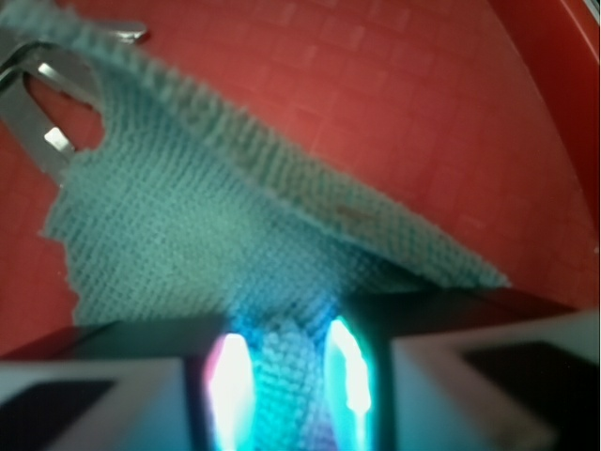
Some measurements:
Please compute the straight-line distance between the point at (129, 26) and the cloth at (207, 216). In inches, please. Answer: Best guess: 1.9 inches.
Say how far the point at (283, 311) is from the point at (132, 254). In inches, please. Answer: Somewhere around 1.3 inches.
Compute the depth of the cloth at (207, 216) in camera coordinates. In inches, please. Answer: Roughly 2.6 inches from the viewpoint.
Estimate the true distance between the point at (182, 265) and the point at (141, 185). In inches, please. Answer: About 0.7 inches.
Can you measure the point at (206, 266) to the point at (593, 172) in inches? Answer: Straight line: 3.4 inches.
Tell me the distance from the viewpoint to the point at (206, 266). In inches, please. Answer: That's 2.6 inches.
